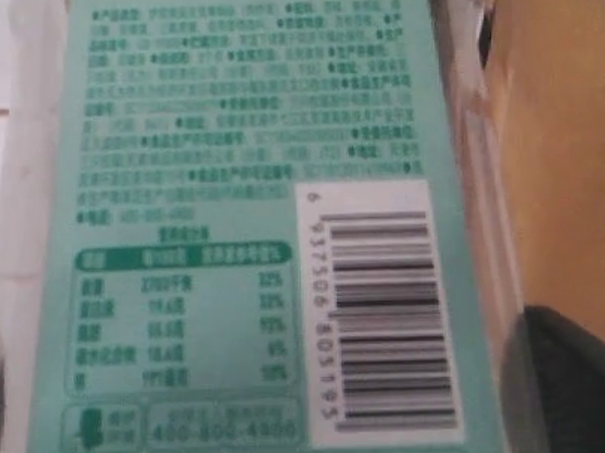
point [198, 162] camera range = 0.091 meters.
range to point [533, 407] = 0.108 meters.
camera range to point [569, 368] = 0.100 meters.
